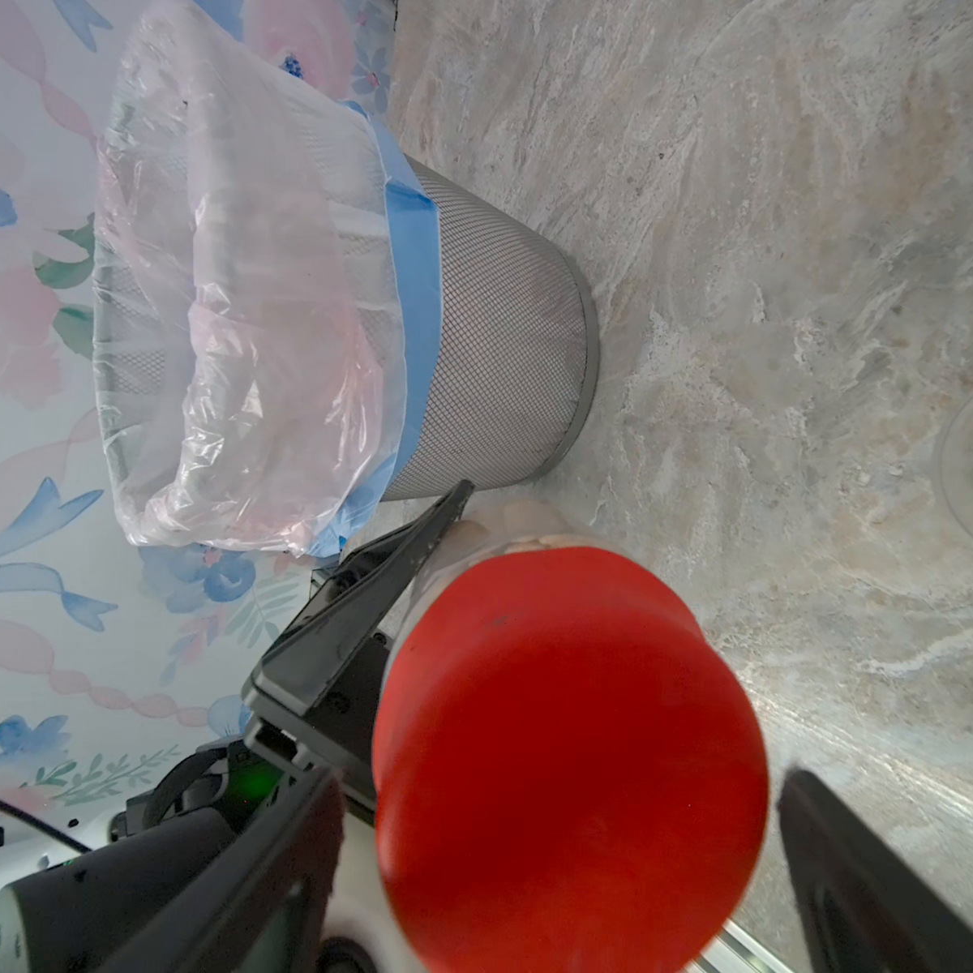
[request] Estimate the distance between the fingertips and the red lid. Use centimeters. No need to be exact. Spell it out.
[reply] two centimetres
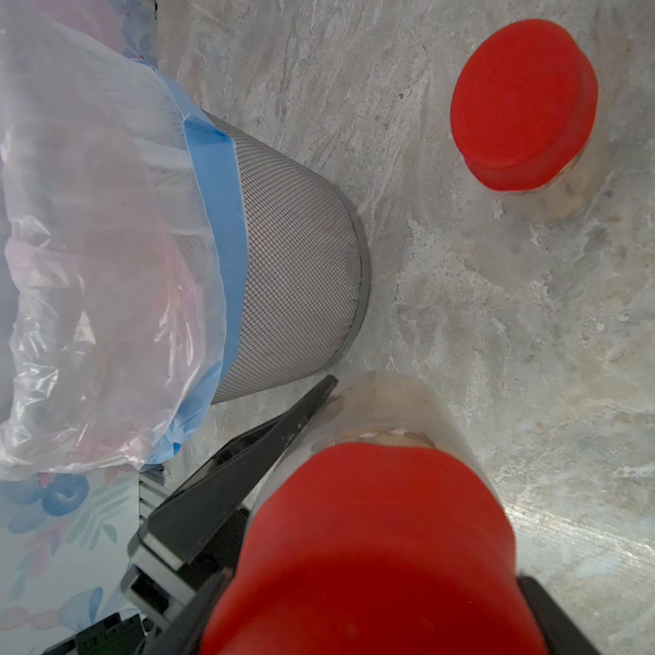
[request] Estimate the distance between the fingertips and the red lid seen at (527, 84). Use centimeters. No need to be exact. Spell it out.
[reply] twenty-two centimetres
